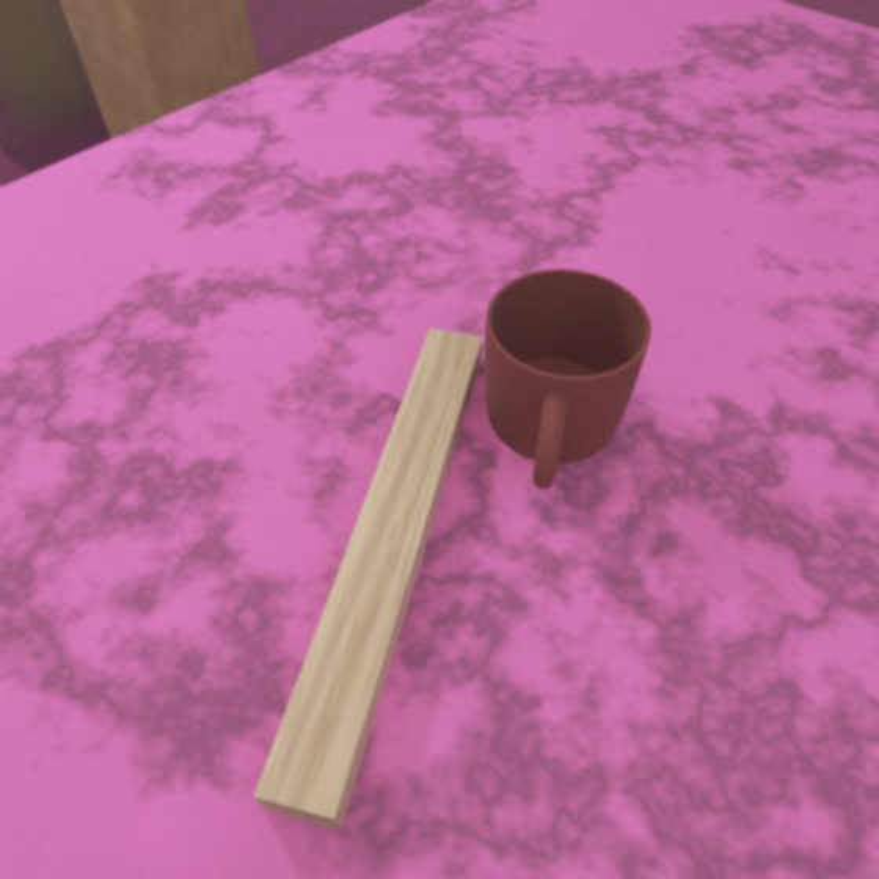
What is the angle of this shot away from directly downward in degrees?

39 degrees

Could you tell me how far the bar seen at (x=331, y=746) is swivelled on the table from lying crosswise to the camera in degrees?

76 degrees

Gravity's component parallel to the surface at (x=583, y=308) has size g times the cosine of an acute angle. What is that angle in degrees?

2 degrees

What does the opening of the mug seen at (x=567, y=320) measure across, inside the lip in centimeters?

7.1 cm

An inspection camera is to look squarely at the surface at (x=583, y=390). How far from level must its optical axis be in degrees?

1 degree

